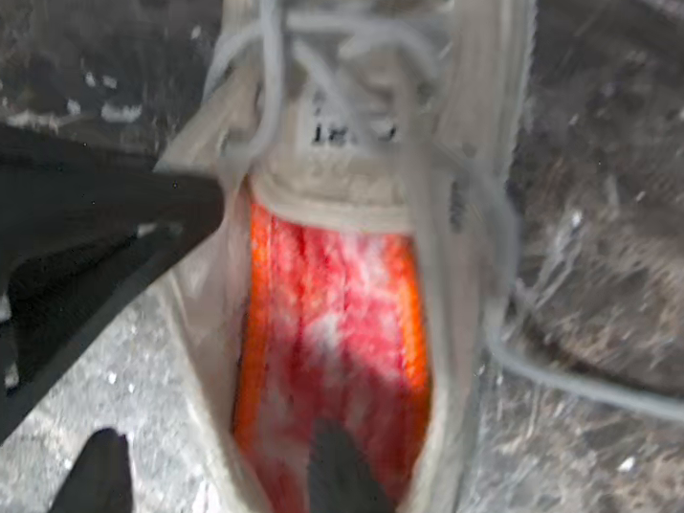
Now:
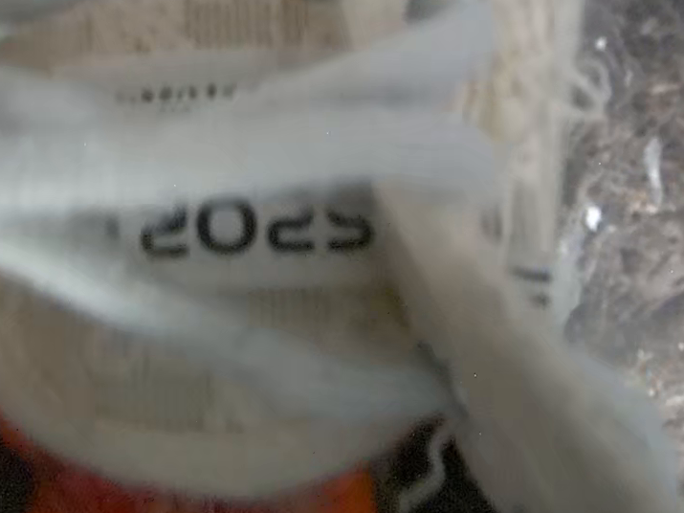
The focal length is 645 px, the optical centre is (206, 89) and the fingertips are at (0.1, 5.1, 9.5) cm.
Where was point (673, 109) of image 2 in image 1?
[621, 159]
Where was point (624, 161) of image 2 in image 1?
[592, 186]
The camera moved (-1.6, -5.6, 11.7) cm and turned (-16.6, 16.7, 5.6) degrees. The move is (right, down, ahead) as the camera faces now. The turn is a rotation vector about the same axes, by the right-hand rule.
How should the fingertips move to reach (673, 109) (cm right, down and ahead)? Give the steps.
Same point in image 1: (621, 159)
Lens distortion: small
Corrected for the turn = (621, 159) rotated by (16.6, -16.7, -5.6) degrees = (391, -56)
Disparity in x = 391 − 673 = -282 px
Pixels from centre = 391 − 206 = 185 px
Depth = (focal length × move right − pixels from centre × move ahead) ÷ disparity = (645 × (-1.6) − 185 × 11.7) ÷ (-282) = (-1032 − 2164.5) ÷ (-282) = -3196.5 ÷ (-282) = 11.3 cm
Right of the camera = (x − centre x) × depth ÷ focal length = (673 − 206) × 11.3 ÷ 645 = 8.2 cm
Down from the camera = (y − centre y) × depth ÷ focal length = (109 − 89) × 11.3 ÷ 645 = 0.4 cm
From the fingertips = (right, down, depth) − fingertips = (8.2, 0.4, 11.3) − (0.1, 5.1, 9.5) = (8.1, -4.7, 1.8) cm
Between the fingers? no
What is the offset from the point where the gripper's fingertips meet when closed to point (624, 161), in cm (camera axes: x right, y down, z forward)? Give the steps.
Same point in image 1: (592, 186)
Lens distortion: small
Corrected for the turn = (592, 186) rotated by (16.6, -16.7, -5.6) degrees = (368, -29)
Disparity in x = 368 − 624 = -256 px
Pixels from centre = 368 − 206 = 162 px
Depth = (focal length × move right − pixels from centre × move ahead) ÷ disparity = (645 × (-1.6) − 162 × 11.7) ÷ (-256) = (-1032 − 1895.4) ÷ (-256) = -2927.4 ÷ (-256) = 11.4 cm
Right of the camera = (x − centre x) × depth ÷ focal length = (624 − 206) × 11.4 ÷ 645 = 7.4 cm
Down from the camera = (y − centre y) × depth ÷ focal length = (161 − 89) × 11.4 ÷ 645 = 1.3 cm
From the fingertips = (right, down, depth) − fingertips = (7.4, 1.3, 11.4) − (0.1, 5.1, 9.5) = (7.3, -3.8, 1.9) cm
Between the fingers? no
